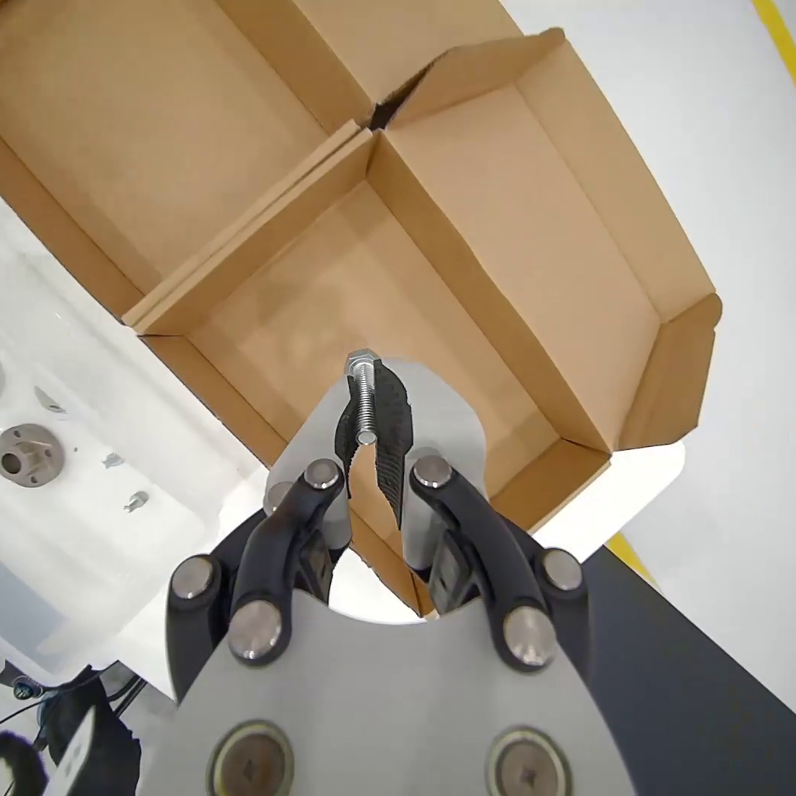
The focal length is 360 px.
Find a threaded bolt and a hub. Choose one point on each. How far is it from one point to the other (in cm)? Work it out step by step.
Threaded bolt: at (362, 395), depth ≈ 12.8 cm
Hub: at (26, 452), depth ≈ 28.6 cm
Gap in the image plane ≈ 29.3 cm
Depth gap = 28.6 - 12.8 = 15.8 cm
Distance = sqrt(gap in the image plane^2 + depth gap^2) = sqrt(29.3^2 + 15.8^2) = 33.3 cm
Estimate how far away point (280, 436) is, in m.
0.324
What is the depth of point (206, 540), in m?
0.339
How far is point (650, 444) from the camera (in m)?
0.283
